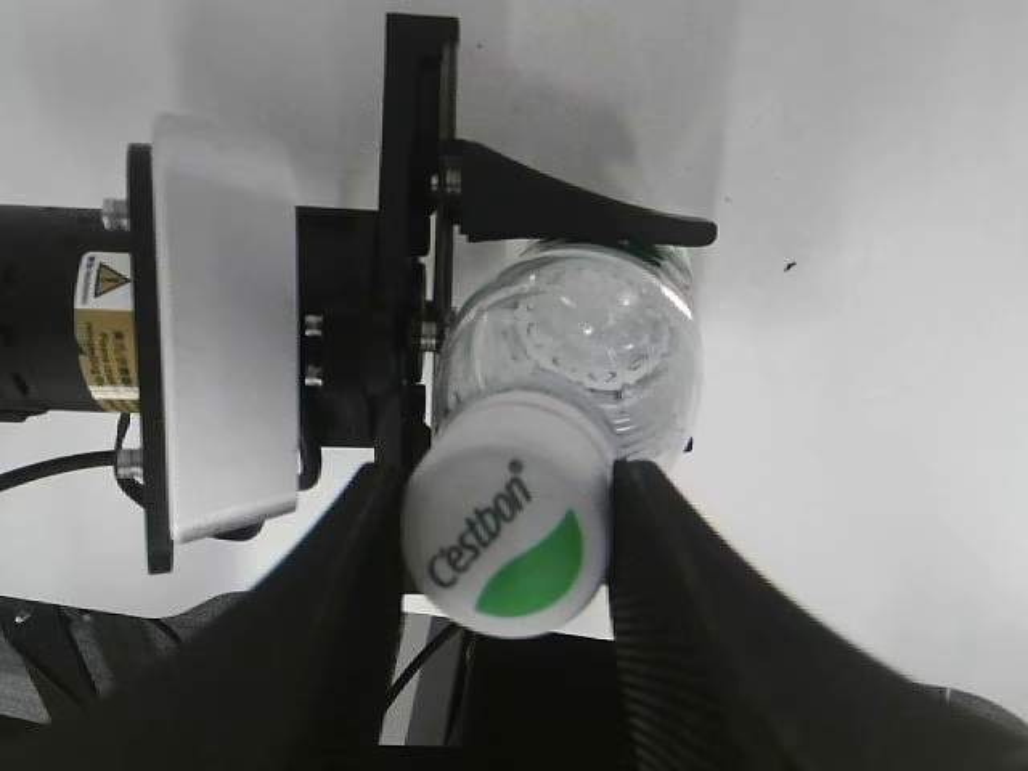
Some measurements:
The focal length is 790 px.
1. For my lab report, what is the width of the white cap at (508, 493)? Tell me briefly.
The span of the white cap at (508, 493) from edge to edge is 28 millimeters.
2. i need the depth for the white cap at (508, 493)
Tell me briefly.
Measured from the camera, the white cap at (508, 493) is 105 millimeters away.
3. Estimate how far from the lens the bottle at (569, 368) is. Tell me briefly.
The bottle at (569, 368) is at a depth of 161 millimeters.
